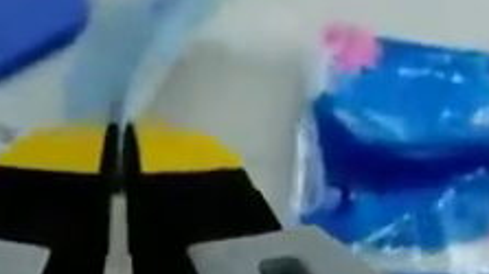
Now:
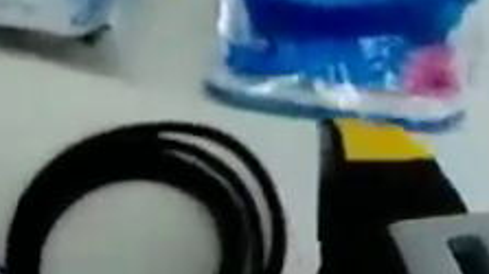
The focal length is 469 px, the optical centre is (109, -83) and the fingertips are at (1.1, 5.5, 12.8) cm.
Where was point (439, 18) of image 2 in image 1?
out of view
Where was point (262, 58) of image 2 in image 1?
[336, 216]
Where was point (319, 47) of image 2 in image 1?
[403, 195]
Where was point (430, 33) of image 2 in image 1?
out of view
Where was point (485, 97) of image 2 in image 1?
out of view
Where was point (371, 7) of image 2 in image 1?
[472, 149]
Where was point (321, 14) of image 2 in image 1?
[415, 162]
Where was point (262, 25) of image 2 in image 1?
[338, 174]
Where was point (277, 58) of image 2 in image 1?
[354, 213]
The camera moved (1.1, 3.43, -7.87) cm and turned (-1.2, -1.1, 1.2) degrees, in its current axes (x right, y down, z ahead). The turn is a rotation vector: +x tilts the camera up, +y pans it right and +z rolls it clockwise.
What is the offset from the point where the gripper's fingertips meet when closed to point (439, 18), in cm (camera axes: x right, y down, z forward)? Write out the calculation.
Match in image 1: out of view, so can't triangulate
Depth by eye ~ 18.0 cm
Right of the camera ~ 15.8 cm
Down from the camera ~ 4.9 cm
From the fingertips = (right, down, depth) - fingertips = (15.8, 4.9, 18.0) - (1.1, 5.5, 12.8) = (14.7, -0.6, 5.2) cm
Between the fingers? no
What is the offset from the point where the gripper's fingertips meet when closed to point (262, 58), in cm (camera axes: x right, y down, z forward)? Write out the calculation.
Match in image 1: (336, 216)
Lens distortion: too large to triangulate
Depth by eye ~ 20.0 cm
Right of the camera ~ 7.0 cm
Down from the camera ~ 6.5 cm
From the fingertips = (right, down, depth) - fingertips = (7.0, 6.5, 20.0) - (1.1, 5.5, 12.8) = (5.9, 1.0, 7.2) cm
Between the fingers? no
